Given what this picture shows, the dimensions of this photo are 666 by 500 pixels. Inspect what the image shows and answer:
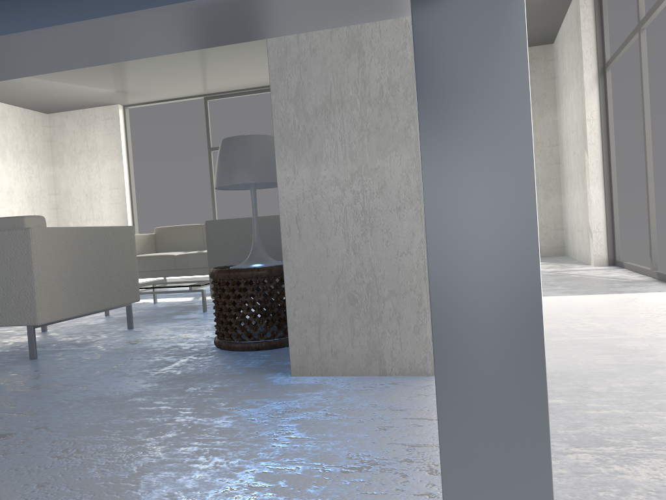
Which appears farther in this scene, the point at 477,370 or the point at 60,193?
the point at 60,193

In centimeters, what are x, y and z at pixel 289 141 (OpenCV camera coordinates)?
(-15, -36, 192)

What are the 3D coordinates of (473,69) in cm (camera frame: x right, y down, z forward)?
(13, -17, 53)

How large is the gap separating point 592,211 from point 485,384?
5.14 metres

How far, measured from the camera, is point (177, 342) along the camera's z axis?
2779 millimetres

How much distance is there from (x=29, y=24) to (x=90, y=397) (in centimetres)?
153

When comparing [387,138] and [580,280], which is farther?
[580,280]

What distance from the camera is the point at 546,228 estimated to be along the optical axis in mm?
6922

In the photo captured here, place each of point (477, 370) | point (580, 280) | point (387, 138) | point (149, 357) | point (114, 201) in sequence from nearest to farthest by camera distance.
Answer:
point (477, 370) < point (387, 138) < point (149, 357) < point (580, 280) < point (114, 201)

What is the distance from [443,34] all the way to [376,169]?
4.34 feet

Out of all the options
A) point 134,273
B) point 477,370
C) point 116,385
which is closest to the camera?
point 477,370

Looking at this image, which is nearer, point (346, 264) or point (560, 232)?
point (346, 264)

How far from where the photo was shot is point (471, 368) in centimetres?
55

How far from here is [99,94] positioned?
765cm

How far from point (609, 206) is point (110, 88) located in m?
6.03

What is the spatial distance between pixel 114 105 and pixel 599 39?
20.8 feet

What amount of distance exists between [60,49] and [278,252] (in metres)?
2.46

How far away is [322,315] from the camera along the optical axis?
193 centimetres

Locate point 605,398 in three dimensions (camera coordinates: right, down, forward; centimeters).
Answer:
(71, 39, 150)

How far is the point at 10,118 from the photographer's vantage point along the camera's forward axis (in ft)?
25.7

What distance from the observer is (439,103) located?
1.77 feet

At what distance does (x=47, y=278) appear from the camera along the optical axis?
8.65 ft

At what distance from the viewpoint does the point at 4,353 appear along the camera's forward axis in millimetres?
2827
